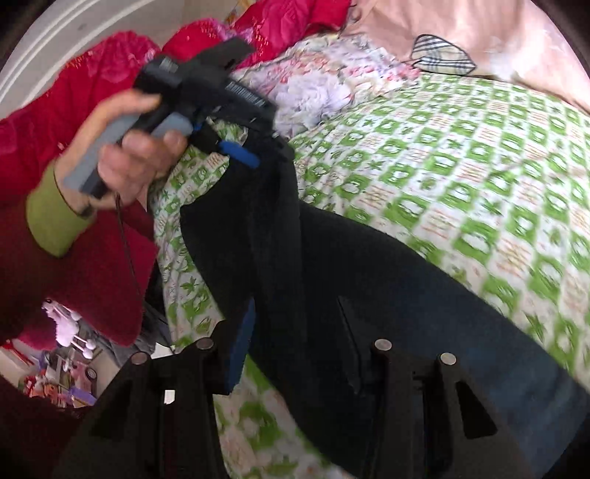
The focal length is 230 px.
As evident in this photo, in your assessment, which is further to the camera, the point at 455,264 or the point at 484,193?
the point at 484,193

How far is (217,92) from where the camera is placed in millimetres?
147

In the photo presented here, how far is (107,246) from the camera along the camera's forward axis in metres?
0.341

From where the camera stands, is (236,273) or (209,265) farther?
(209,265)

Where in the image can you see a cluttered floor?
(55, 369)

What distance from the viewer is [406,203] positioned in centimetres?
21.6

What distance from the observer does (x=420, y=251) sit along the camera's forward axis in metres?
0.176

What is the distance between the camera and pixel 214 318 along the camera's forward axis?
220mm

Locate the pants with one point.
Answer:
(387, 295)

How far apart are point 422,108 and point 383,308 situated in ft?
1.209

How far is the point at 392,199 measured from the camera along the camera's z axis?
22.8 cm

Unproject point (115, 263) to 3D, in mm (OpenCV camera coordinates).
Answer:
(-355, 41, 353)

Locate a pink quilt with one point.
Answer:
(479, 41)

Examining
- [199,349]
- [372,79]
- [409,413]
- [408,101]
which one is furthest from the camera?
[372,79]

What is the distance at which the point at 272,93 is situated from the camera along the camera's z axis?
1.383 ft

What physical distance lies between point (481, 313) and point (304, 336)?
129mm

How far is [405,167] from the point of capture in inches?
9.90

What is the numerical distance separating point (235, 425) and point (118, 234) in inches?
16.51

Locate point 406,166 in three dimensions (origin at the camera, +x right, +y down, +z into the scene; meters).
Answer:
(0.144, -0.097, 0.250)

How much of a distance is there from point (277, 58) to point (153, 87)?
447 millimetres
